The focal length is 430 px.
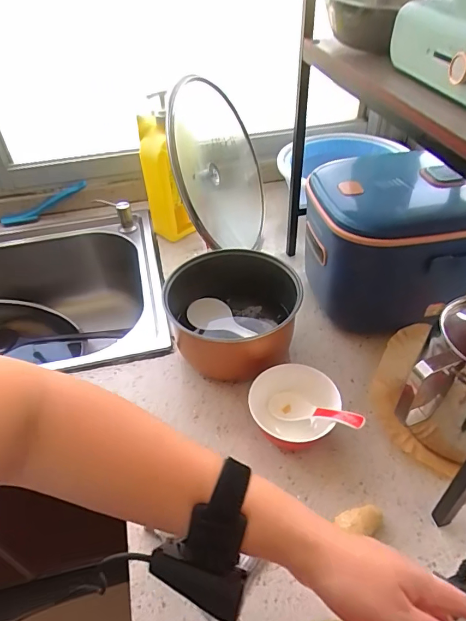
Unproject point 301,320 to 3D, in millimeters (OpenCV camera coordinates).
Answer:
(113, 16, 706)

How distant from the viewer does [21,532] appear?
98.0cm

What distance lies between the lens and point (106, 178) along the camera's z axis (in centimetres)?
96.8

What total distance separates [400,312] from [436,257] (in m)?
0.113

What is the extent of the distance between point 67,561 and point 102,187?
0.884 metres

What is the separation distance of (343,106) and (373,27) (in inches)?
20.82

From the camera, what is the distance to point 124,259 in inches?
37.78

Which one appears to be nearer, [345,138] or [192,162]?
[192,162]

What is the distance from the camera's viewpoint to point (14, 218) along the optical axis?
0.961 meters

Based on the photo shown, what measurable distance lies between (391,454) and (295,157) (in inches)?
18.78

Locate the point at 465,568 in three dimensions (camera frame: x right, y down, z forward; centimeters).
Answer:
(22.2, 24.7, 40.8)

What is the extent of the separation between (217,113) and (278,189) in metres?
0.279

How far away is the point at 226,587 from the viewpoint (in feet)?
0.948

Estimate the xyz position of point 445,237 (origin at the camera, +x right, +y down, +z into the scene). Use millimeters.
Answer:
(271, -93, 543)

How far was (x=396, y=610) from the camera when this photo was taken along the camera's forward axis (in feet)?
0.848

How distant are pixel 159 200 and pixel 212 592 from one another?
2.469 ft

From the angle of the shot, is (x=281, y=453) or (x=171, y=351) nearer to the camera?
(x=281, y=453)

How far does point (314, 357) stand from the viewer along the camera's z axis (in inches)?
25.51

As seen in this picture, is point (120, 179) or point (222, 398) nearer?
point (222, 398)

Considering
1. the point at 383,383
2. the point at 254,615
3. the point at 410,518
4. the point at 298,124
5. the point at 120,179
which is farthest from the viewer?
the point at 120,179

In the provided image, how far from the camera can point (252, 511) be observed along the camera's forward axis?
0.901 feet

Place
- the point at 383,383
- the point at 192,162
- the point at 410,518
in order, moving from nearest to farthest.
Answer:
the point at 410,518
the point at 383,383
the point at 192,162

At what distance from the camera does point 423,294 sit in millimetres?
611
